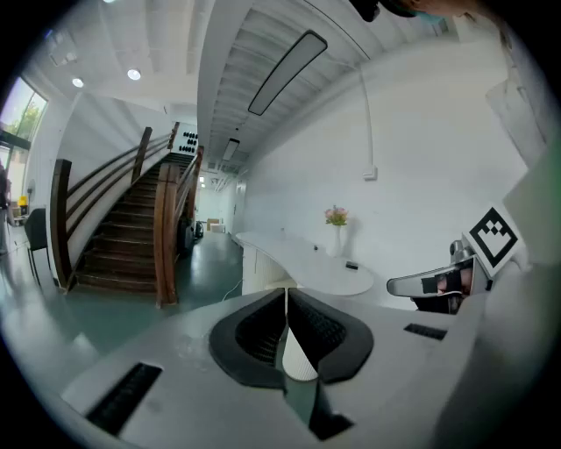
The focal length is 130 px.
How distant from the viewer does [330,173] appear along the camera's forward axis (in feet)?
3.433

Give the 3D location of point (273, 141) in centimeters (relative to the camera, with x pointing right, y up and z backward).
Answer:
(-16.6, 144.5, -208.6)

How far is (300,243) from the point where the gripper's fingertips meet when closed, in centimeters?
100.2

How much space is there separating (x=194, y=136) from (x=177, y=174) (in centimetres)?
623.6

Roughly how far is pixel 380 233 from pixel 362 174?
1.364ft

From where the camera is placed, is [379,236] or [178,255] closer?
[379,236]

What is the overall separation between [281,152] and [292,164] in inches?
16.83

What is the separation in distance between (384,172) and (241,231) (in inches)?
115.86

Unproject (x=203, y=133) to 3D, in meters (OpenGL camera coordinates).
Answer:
(-1.518, 1.751, -2.037)

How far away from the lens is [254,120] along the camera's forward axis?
192.1 cm

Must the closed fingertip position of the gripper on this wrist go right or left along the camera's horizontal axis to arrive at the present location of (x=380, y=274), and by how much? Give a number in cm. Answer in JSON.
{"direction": "right", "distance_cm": 56.9}

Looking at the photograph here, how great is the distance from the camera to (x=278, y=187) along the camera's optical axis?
1.770 meters

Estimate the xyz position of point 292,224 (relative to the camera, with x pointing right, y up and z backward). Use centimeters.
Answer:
(10.7, -0.6, -144.1)

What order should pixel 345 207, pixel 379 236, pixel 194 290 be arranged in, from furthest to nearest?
1. pixel 194 290
2. pixel 345 207
3. pixel 379 236

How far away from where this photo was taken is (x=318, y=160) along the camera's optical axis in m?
1.164

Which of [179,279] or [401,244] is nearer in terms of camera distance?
[401,244]

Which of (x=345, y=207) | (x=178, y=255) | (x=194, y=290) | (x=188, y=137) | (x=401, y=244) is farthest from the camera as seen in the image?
(x=188, y=137)

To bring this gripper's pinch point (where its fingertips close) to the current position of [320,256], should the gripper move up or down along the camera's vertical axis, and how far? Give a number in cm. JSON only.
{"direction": "down", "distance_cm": 14.2}

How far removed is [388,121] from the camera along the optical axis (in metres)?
0.603

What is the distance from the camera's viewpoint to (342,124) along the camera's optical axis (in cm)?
93.0

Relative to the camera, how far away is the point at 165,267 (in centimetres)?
91.0

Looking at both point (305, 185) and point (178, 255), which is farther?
point (178, 255)

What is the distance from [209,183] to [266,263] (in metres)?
4.701

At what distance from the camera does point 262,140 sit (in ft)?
8.386

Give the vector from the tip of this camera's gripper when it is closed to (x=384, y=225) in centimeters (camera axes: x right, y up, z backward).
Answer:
(59.1, 4.5, -55.9)

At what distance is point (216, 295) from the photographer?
4.133 ft

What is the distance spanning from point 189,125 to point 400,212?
7730 millimetres
